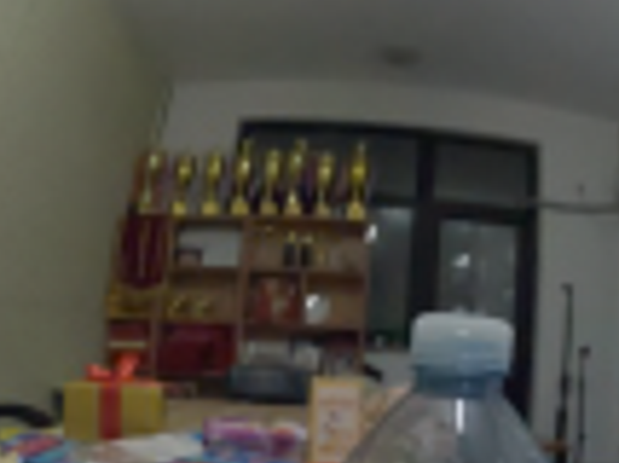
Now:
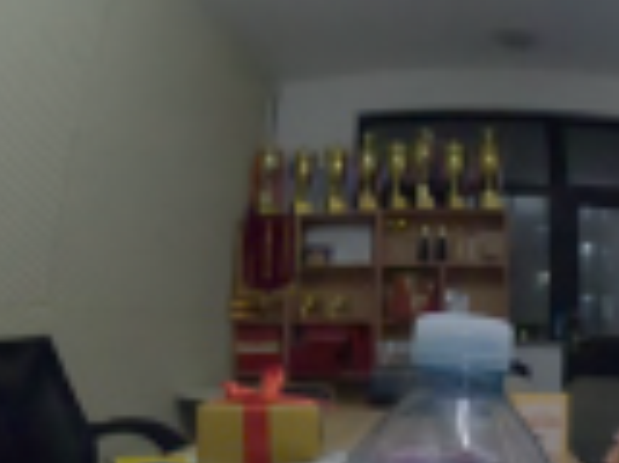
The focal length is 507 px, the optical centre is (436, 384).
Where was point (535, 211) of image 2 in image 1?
[399, 222]
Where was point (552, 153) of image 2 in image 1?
[421, 167]
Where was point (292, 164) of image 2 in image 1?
[173, 166]
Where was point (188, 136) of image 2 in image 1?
[81, 133]
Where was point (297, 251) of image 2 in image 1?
[170, 252]
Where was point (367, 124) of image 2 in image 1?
[248, 130]
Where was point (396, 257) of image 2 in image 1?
[261, 262]
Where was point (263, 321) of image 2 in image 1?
[134, 318]
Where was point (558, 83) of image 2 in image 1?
[436, 101]
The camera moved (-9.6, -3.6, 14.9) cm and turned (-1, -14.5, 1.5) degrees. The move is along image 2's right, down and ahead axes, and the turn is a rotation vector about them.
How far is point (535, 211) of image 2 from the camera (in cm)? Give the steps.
Match in image 1: (399, 222)
Lens distortion: too large to triangulate
Depth ≈ 331.8 cm
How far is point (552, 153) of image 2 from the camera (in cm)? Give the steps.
Match in image 1: (421, 167)
Lens distortion: too large to triangulate
Depth ≈ 328.2 cm
